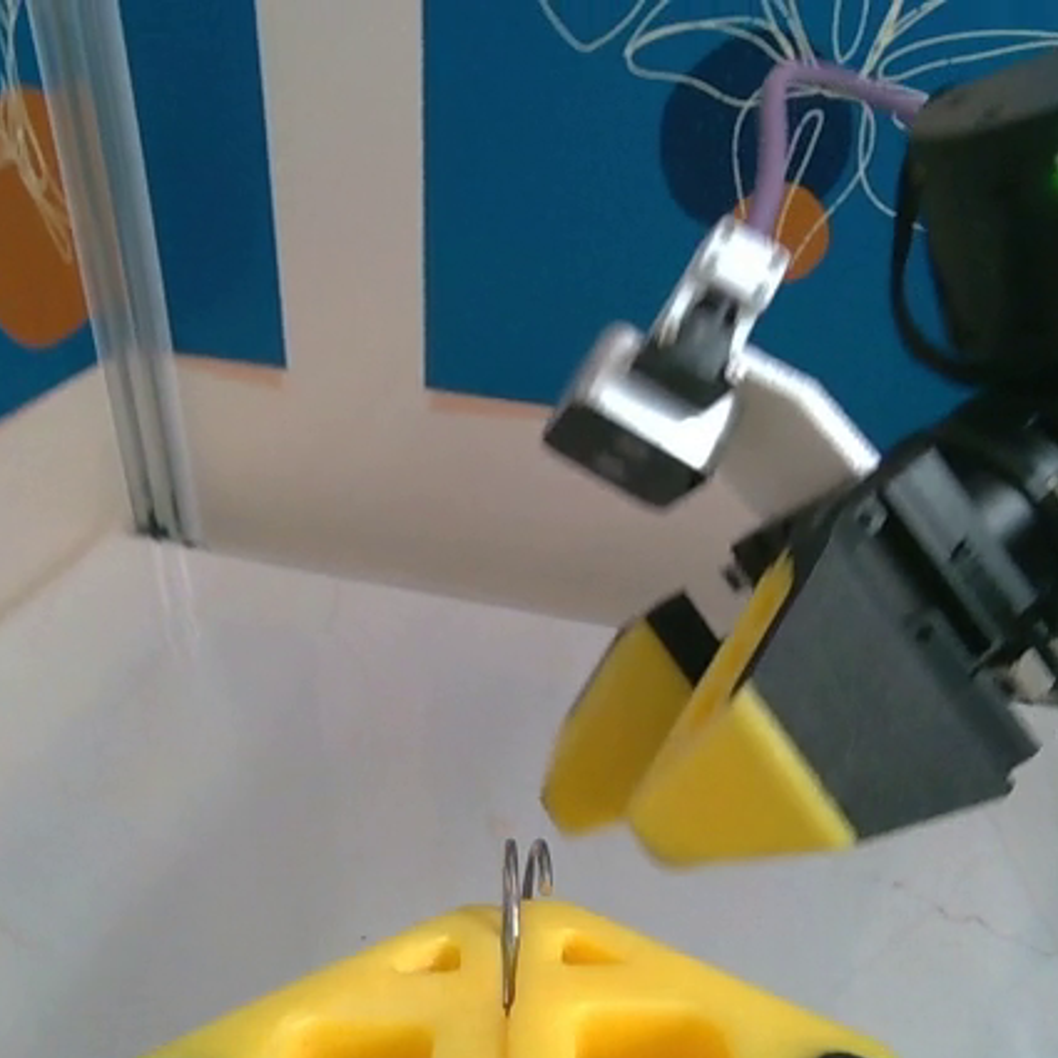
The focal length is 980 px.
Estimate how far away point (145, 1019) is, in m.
0.434
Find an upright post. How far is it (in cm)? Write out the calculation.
Position in the image: (123, 275)
Edge pixels: (83, 277), (159, 262)
Size in pixels = sqrt((159 - 83)^2 + (277 - 262)^2) = 77 px
Actual size: about 5.5 cm
Distance = focal length * actual size / size in pixels = 980 * 5.5 / 77 = 70.0 cm
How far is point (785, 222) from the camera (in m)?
0.591
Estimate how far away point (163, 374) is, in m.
0.764
